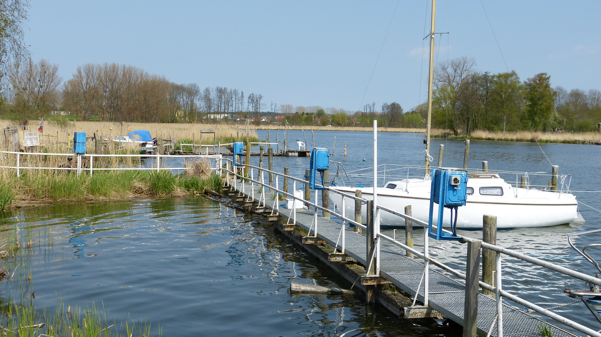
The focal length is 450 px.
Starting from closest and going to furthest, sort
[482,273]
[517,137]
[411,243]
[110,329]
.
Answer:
[110,329], [482,273], [411,243], [517,137]

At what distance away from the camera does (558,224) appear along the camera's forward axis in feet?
51.5

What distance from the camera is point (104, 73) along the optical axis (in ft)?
226

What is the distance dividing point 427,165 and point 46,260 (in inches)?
473

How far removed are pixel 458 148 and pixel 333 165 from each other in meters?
27.1

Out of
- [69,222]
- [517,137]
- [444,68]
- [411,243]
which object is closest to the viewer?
[411,243]

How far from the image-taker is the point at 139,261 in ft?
31.6

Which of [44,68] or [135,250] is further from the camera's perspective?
[44,68]

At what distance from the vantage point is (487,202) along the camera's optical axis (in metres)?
14.5

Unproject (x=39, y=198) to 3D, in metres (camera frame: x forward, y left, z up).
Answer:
(15.62, 9.09, -1.04)

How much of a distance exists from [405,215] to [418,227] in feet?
32.1

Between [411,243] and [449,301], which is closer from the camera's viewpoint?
[449,301]

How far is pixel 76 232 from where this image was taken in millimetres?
11711

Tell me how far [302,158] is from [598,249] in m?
33.7

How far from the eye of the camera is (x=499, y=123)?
225ft

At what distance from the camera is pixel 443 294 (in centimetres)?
658

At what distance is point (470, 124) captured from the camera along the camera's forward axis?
232ft

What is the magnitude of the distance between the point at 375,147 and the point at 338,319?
110 inches

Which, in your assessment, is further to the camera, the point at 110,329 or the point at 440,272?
the point at 440,272

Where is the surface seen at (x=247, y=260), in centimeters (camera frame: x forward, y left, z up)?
(1016, 120, -210)

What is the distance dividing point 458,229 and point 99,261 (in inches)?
441

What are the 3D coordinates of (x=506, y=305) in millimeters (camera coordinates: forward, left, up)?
(6223, -2862, -1906)

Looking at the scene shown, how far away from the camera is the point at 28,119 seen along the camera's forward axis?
31.8m
